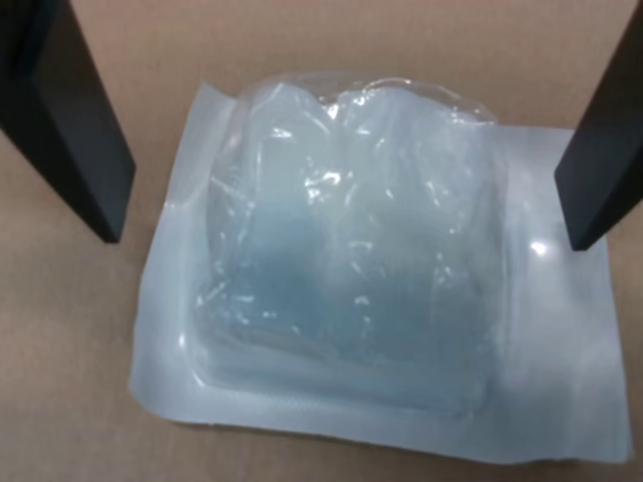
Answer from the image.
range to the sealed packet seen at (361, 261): 95 millimeters.
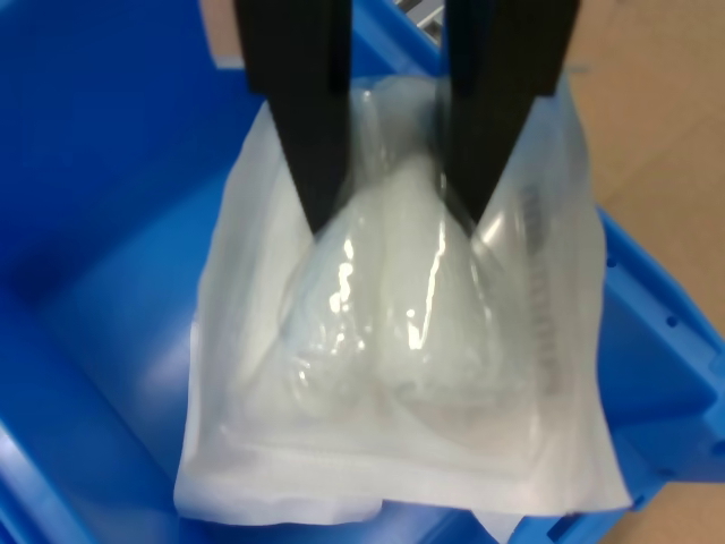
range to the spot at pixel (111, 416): 260 millimeters.
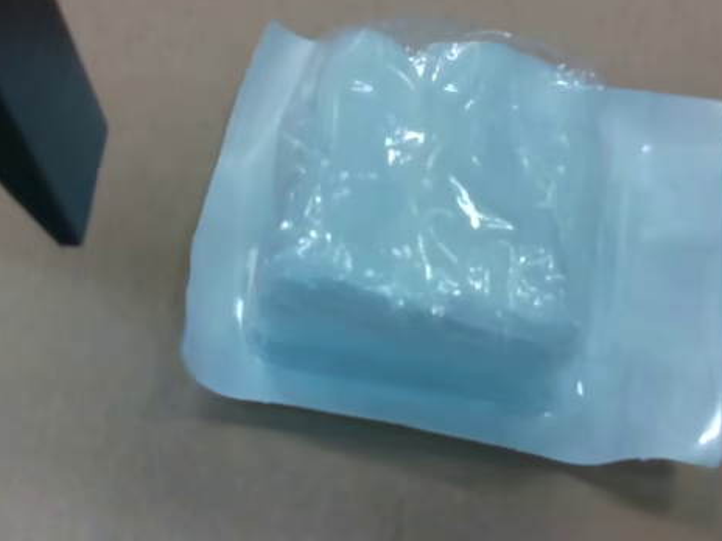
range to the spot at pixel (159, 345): 156 millimeters.
